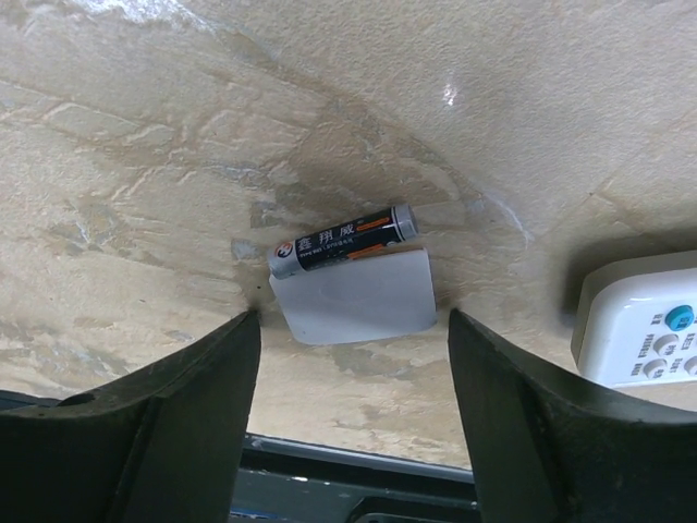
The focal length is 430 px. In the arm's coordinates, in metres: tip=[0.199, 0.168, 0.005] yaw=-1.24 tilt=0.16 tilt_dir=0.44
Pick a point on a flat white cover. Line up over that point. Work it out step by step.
Flat white cover: pixel (354, 293)
Spot straight below the gripper: (353, 319)
Error right in the image: about 0.000 m
Error up in the image: about 0.017 m
Image right, in the arm's axes = (cos(yaw), sin(yaw)) = (cos(-1.24), sin(-1.24)) = (0.325, -0.946)
Image up, in the arm's axes = (-sin(yaw), cos(yaw)) = (0.946, 0.325)
Move = error right * image right + error up * image up = 0.000 * (0.325, -0.946) + 0.017 * (0.946, 0.325) = (0.016, 0.006) m
Target = tip + move = (0.199, 0.168) + (0.016, 0.006) = (0.215, 0.174) m
Length of the move = sqrt(0.016^2 + 0.006^2) = 0.017 m
Lined up before moving (within 0.02 m)? 0.017 < 0.02, so yes
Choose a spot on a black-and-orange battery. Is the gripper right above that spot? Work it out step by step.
Black-and-orange battery: pixel (343, 239)
Spot straight below the gripper: (353, 319)
Error right in the image: about -0.002 m
Error up in the image: about 0.041 m
Image right, in the arm's axes = (cos(yaw), sin(yaw)) = (cos(-1.24), sin(-1.24)) = (0.325, -0.946)
Image up, in the arm's axes = (-sin(yaw), cos(yaw)) = (0.946, 0.325)
Move = error right * image right + error up * image up = -0.002 * (0.325, -0.946) + 0.041 * (0.946, 0.325) = (0.038, 0.015) m
Target = tip + move = (0.199, 0.168) + (0.038, 0.015) = (0.237, 0.183) m
Length of the move = sqrt(0.038^2 + 0.015^2) = 0.041 m
Lined up (within 0.02 m)? 0.041 >= 0.02, so no
